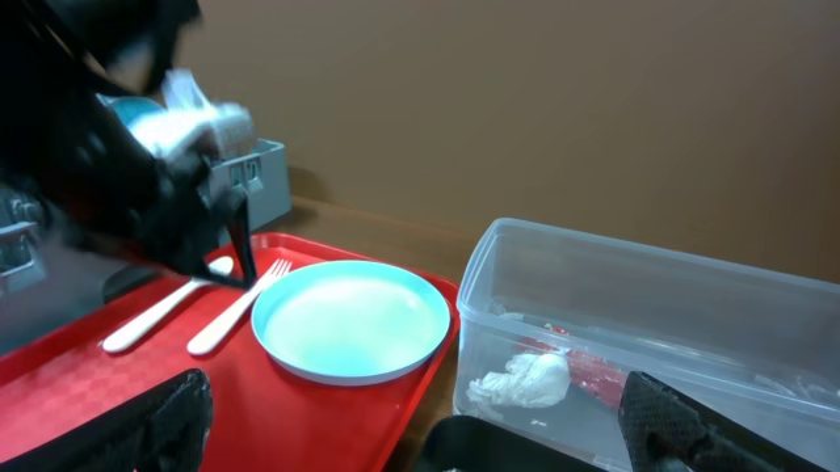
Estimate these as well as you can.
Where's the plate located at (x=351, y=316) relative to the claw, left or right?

Going by the photo, left.

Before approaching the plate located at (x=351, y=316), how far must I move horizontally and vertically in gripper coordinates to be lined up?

The sideways and vertical offset from the gripper's axis to the plate located at (x=351, y=316) is 6.6 centimeters to the left and 17.5 centimeters down.

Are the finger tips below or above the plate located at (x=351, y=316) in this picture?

In the picture, the finger tips are below the plate located at (x=351, y=316).

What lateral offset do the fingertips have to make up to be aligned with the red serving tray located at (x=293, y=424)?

For the red serving tray: 8.8 centimeters to the left.

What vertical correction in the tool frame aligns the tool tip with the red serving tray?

You need 17.7 centimeters down.

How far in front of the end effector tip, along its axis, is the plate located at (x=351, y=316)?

27.4 centimeters more.

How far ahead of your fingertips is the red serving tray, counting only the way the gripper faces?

About 14.6 centimeters.

